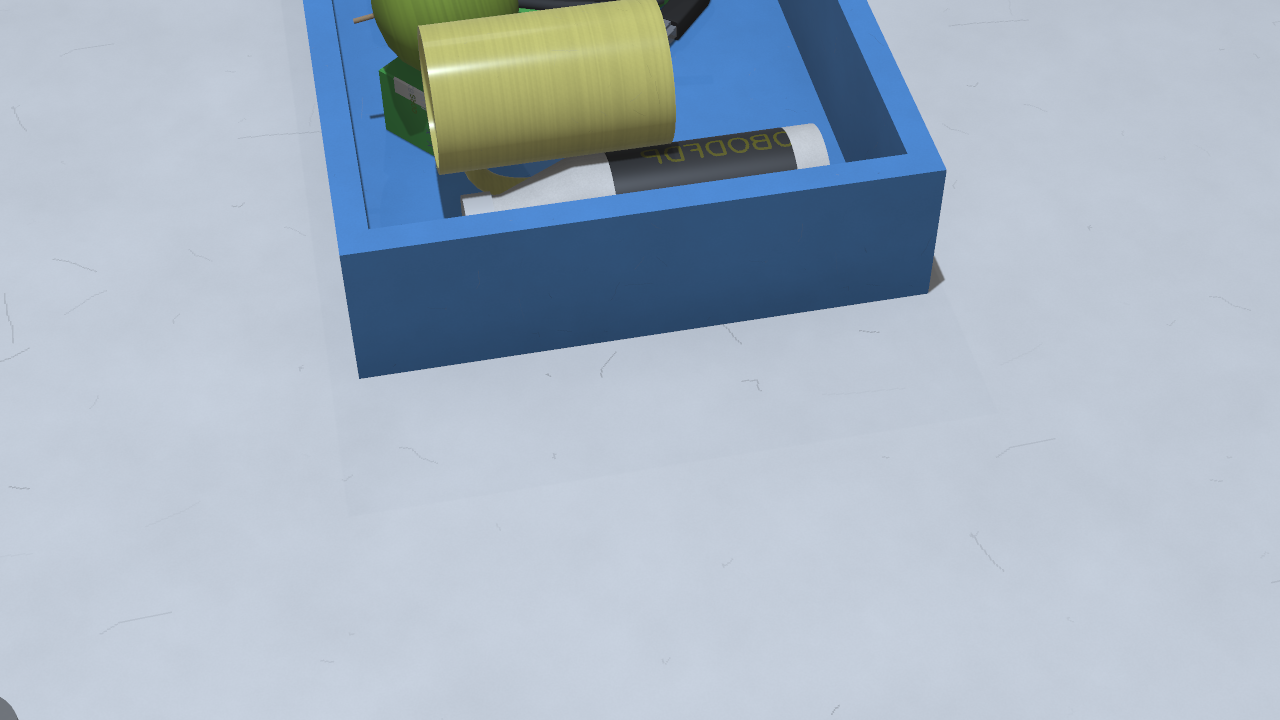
What is the distance between the camera and the mug near x=546, y=87, in centimetres? Round it. Use a full sentence.

The mug near x=546, y=87 has a depth from the camera of 83 centimetres.

Which is further off, the plug near x=681, y=16 or the spot at pixel x=850, y=434? Use a full sentence.

As for the plug near x=681, y=16 and the spot at pixel x=850, y=434, the farther away is the plug near x=681, y=16.

Tell me how far into the scene the spot at pixel x=916, y=50 sits, measured from the camera. Give it in centimetres. Round it. Use a full sentence.

Relative to the camera, the spot at pixel x=916, y=50 sits at a depth of 101 centimetres.

Quick one: depth of the spot at pixel x=497, y=271, in centimetres? Round it. Use a full sentence.

Seen from the camera, the spot at pixel x=497, y=271 lies at a depth of 82 centimetres.

Along the viewing direction, how far away is the spot at pixel x=957, y=428, in centimetres? Round it. Use a full sentence.

From where the picture was taken, the spot at pixel x=957, y=428 is about 83 centimetres away.

Need depth of the spot at pixel x=814, y=95 from the camera. Give it in centimetres. Round it. Use a full sentence.

The image puts the spot at pixel x=814, y=95 at a depth of 98 centimetres.

